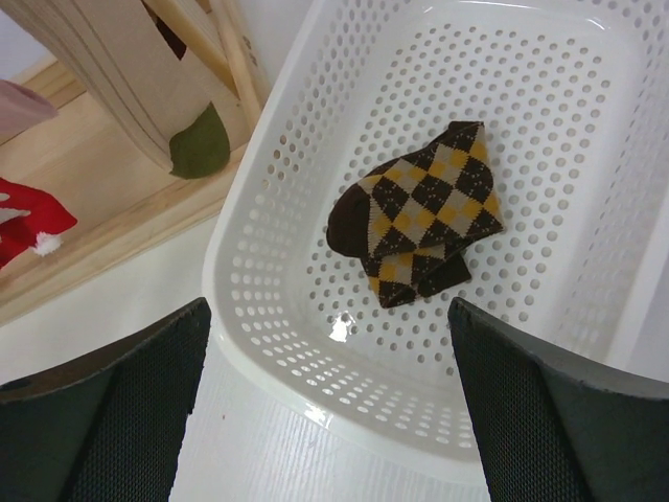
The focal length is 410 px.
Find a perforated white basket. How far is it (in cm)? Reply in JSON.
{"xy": [566, 78], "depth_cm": 30.0}
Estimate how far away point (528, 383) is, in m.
0.09
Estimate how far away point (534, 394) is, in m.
0.09
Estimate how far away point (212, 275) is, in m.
0.26
